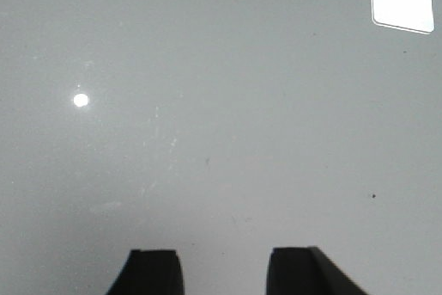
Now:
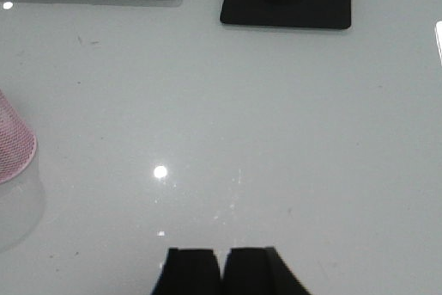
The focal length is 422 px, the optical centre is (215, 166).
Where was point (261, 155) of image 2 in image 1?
[183, 99]
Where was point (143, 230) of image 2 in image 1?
[41, 175]
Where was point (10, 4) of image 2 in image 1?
out of view
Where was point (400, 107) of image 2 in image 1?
[329, 61]
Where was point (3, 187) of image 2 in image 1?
out of view
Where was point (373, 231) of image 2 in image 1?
[291, 188]
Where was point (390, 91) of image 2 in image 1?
[322, 43]
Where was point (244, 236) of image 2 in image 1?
[157, 187]
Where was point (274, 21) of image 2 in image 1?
out of view
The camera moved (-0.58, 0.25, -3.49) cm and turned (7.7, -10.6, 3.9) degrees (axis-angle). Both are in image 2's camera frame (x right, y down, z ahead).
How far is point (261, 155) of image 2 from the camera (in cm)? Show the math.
Match in image 1: (183, 99)
Lens distortion: small
Without the rotation = (183, 99) rotated by (-7.7, 10.6, -3.9) degrees = (259, 156)
Parallax in x = 259 - 261 = -2 px, too small to triangulate
Depth by eye ≈ 43.4 cm
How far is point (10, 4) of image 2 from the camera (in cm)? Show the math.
Match in image 1: out of view, so can't triangulate
Depth by eye ≈ 59.3 cm
